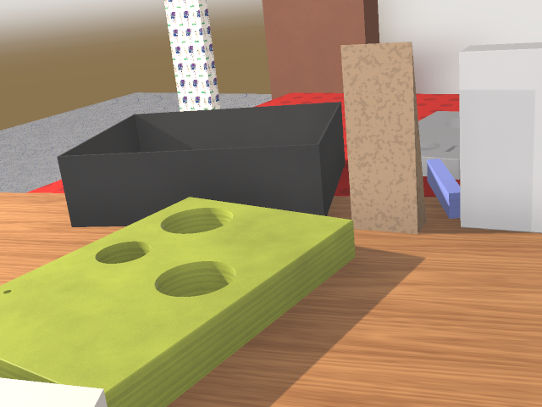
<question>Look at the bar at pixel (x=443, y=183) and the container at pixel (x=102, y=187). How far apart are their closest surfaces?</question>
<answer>Approximately 0.079 meters.</answer>
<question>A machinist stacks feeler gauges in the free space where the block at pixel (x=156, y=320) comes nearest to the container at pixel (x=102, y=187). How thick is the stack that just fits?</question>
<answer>Approximately 0.008 meters.</answer>
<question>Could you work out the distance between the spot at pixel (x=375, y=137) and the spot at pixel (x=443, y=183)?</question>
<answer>Approximately 0.083 meters.</answer>
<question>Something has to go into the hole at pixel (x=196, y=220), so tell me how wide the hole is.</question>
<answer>Approximately 0.051 meters.</answer>
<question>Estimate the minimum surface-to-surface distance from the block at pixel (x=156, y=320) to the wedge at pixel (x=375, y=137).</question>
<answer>Approximately 0.044 meters.</answer>
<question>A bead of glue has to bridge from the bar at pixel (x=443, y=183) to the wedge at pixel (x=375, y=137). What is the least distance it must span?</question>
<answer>Approximately 0.018 meters.</answer>
